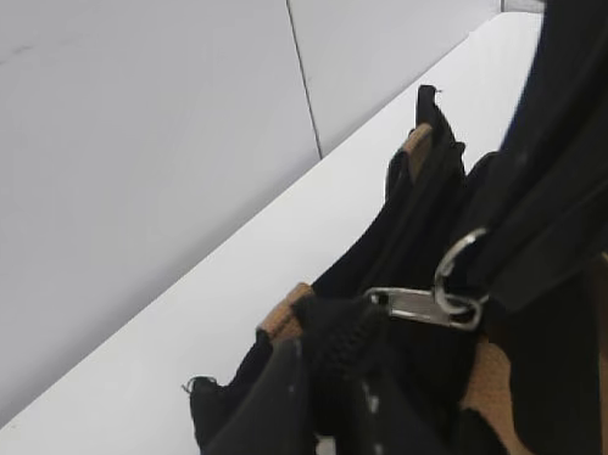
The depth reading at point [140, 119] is 466 mm.
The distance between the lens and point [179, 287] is 487 mm.
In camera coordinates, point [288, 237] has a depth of 516 mm.
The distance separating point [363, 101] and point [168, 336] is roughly 353 mm.
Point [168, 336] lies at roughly 447 mm from the camera.
